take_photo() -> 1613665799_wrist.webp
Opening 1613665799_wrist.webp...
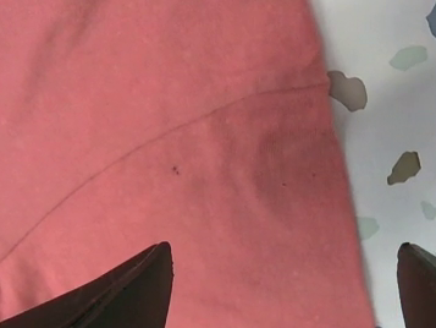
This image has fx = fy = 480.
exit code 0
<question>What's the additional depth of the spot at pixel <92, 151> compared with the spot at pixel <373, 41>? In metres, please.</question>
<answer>about 0.057 m</answer>
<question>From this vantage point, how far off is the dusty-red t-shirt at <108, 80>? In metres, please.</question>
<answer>about 0.192 m</answer>
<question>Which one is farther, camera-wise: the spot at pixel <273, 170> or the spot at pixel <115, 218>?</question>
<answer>the spot at pixel <115, 218></answer>
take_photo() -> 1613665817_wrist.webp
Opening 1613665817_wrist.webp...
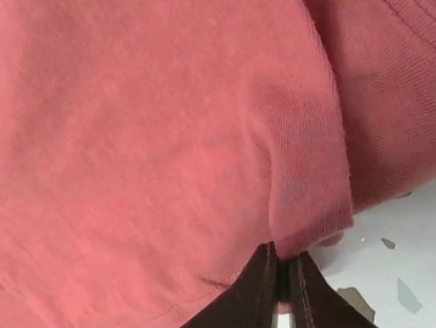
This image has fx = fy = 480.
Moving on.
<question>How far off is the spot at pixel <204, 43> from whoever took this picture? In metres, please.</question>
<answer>about 0.144 m</answer>
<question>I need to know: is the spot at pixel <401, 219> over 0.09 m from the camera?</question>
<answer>yes</answer>
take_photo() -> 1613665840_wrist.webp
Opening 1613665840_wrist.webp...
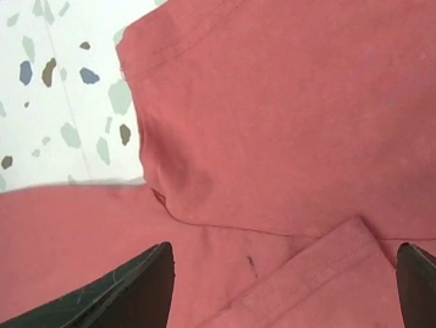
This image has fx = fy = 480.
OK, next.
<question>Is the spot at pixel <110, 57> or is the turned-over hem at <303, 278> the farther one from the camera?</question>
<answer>the spot at pixel <110, 57></answer>
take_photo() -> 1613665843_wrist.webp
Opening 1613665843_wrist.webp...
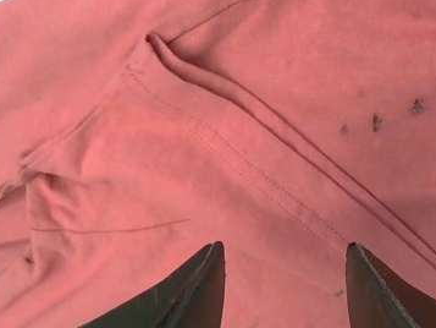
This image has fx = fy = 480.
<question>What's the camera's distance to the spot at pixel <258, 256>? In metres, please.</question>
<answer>about 0.210 m</answer>
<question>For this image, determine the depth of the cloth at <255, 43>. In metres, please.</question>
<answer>about 0.190 m</answer>
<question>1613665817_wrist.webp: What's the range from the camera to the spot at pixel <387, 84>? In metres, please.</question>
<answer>about 0.124 m</answer>
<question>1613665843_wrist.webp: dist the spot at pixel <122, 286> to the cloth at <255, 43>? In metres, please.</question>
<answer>about 0.151 m</answer>
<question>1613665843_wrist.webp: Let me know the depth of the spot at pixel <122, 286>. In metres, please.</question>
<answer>about 0.265 m</answer>
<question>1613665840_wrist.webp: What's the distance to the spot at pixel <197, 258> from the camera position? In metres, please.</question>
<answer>about 0.285 m</answer>
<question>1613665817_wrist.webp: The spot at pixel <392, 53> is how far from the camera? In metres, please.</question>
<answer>about 0.120 m</answer>
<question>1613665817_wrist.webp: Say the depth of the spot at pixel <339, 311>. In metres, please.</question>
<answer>about 0.088 m</answer>
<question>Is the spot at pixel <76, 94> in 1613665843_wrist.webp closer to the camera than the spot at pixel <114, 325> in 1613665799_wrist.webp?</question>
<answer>no</answer>
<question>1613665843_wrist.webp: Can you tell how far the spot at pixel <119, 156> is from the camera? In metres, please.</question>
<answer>about 0.222 m</answer>
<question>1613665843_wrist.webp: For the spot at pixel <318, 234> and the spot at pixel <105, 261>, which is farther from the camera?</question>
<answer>the spot at pixel <105, 261></answer>
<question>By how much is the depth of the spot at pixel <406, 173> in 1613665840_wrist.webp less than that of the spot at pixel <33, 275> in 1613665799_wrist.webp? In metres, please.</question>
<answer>0.044 m</answer>
